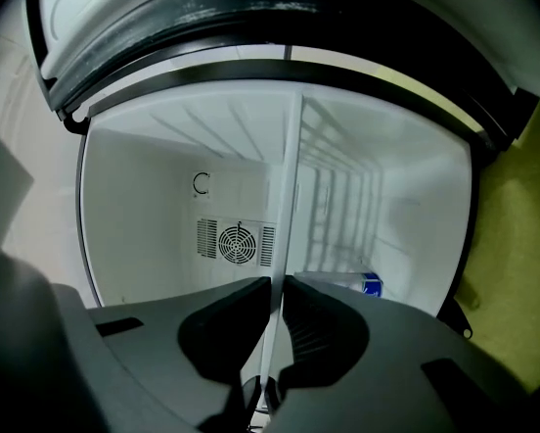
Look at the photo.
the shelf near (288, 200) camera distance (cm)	9.4
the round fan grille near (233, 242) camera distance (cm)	30.4
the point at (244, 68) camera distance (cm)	6.4
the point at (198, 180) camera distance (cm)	29.7
